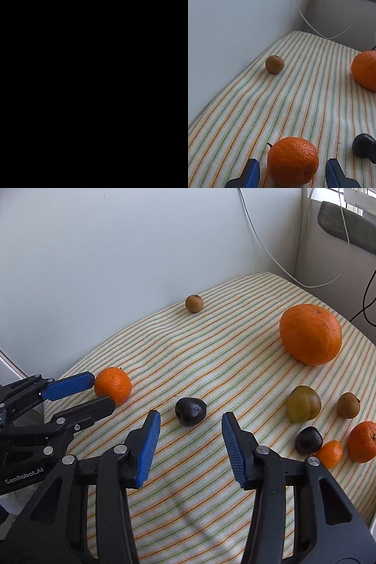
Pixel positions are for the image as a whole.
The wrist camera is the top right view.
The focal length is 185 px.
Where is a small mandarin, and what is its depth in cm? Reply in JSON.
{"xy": [292, 161], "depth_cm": 11.6}
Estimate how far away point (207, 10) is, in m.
0.121
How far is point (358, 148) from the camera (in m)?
0.164
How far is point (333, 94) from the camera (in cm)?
23.8
